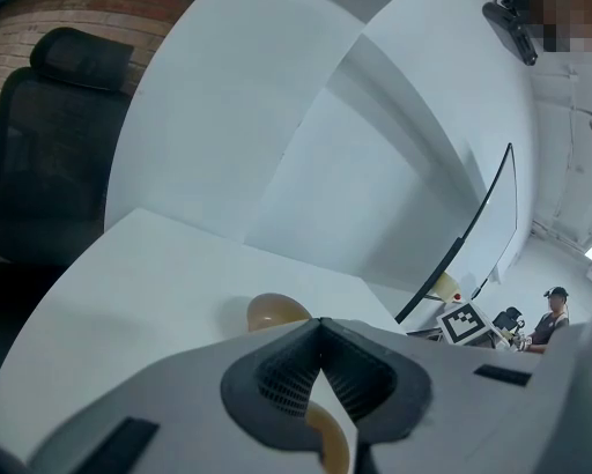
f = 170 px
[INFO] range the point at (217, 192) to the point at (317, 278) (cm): 37
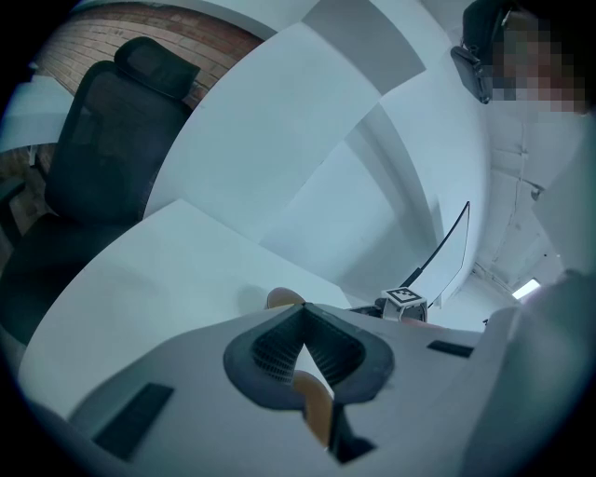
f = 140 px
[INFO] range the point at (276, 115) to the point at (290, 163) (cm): 15
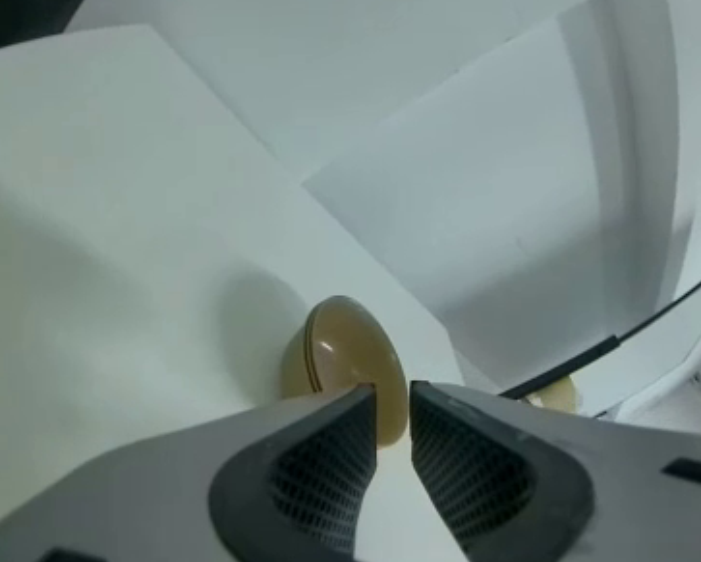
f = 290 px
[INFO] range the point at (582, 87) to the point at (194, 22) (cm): 74
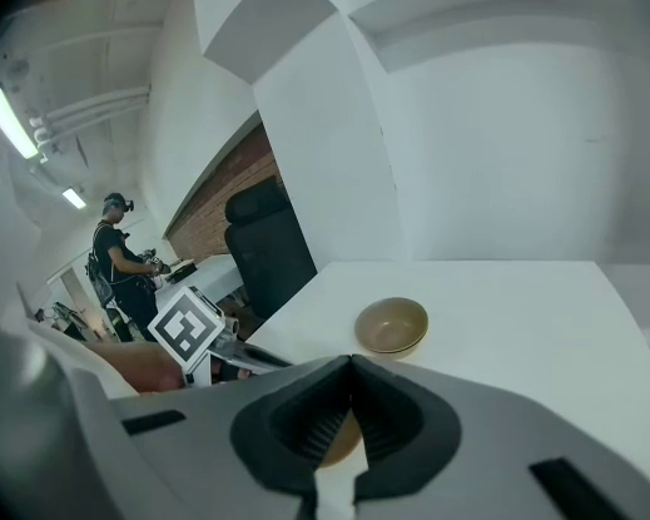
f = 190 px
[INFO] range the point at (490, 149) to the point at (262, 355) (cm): 72
